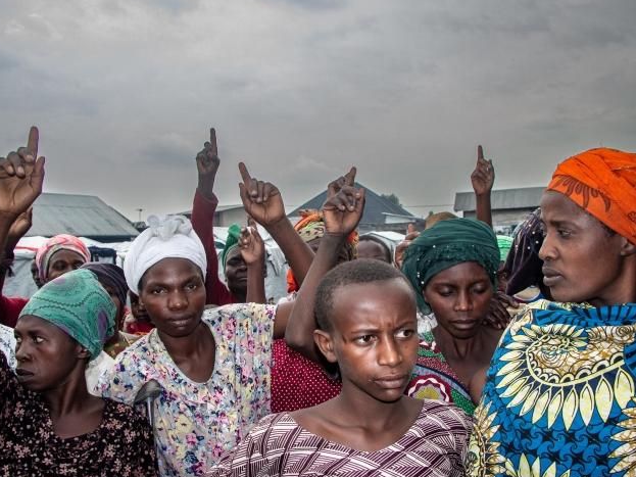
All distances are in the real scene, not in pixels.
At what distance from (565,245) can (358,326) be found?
0.74 metres

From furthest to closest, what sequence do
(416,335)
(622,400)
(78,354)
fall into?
(78,354) > (416,335) > (622,400)

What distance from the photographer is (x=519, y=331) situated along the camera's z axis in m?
2.07

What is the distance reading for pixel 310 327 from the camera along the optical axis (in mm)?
2456

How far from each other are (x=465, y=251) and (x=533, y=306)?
61cm

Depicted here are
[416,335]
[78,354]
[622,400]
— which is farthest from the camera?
[78,354]

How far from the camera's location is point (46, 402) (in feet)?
7.88

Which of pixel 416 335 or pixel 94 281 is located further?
pixel 94 281

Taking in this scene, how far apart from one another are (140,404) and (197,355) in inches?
13.0

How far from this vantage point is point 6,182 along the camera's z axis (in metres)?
2.18

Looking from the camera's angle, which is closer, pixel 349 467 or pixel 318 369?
pixel 349 467

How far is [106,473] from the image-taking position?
225cm

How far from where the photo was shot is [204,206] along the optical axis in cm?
379

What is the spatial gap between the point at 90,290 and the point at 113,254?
14835 mm

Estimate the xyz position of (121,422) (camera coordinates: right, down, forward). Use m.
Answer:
(-0.83, 0.77, 2.36)

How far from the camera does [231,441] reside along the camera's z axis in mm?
2466

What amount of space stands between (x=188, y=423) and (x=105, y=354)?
90 centimetres

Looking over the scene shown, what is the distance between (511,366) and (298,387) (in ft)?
3.43

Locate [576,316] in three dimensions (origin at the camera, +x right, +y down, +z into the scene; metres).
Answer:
(0.87, 0.26, 1.96)

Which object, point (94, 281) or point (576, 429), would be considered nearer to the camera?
point (576, 429)

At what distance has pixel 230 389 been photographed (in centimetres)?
258

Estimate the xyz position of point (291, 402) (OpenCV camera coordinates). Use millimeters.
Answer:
(-125, 768, 2655)

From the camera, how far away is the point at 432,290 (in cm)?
275
